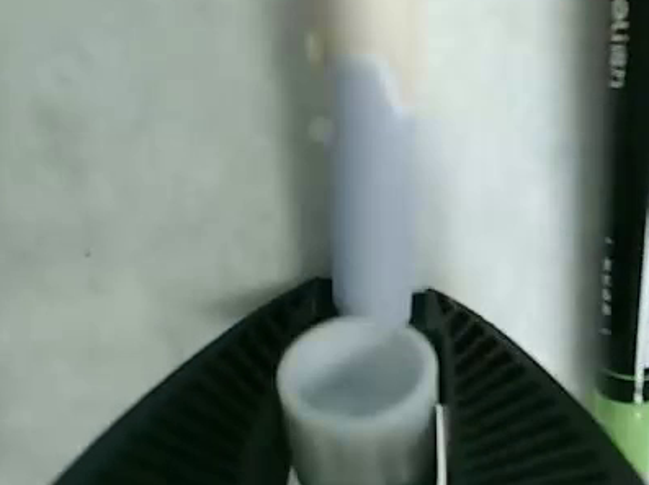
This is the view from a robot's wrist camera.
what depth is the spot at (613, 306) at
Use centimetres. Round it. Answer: 13 cm, roughly.
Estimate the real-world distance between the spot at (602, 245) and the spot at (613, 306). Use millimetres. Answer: That's roughly 12 mm.
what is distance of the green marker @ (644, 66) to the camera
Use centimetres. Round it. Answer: Depth: 11 cm.
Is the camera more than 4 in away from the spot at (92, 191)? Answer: Yes
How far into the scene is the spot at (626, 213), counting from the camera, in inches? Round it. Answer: 5 in, roughly.
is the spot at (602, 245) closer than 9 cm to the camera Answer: No
